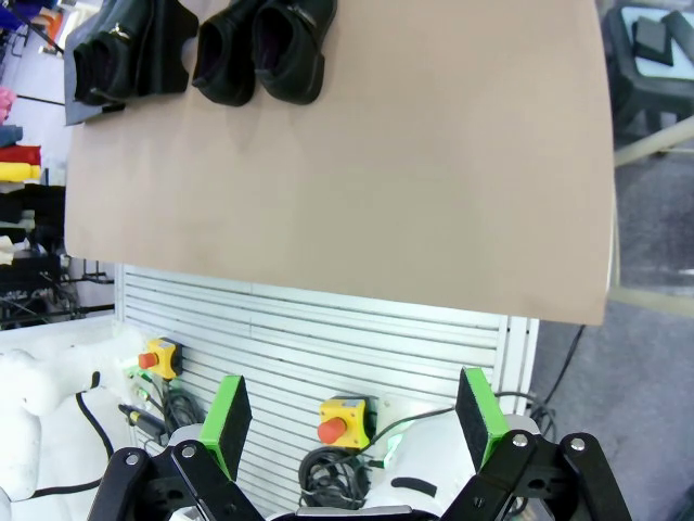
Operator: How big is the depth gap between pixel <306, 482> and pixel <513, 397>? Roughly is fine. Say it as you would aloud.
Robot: fifteen centimetres
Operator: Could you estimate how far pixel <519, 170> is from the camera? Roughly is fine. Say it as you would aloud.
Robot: forty-two centimetres
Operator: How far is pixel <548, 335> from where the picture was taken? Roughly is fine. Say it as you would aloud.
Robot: one hundred twenty centimetres
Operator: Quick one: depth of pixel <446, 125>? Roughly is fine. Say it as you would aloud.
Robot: forty-five centimetres
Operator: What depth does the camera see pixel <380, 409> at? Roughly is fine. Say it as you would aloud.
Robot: sixty-six centimetres
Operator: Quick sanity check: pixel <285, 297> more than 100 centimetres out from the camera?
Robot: no
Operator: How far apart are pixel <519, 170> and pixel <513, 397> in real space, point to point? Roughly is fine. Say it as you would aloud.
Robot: thirty-five centimetres
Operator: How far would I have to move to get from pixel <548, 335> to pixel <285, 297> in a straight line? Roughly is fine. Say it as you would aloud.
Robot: ninety-three centimetres
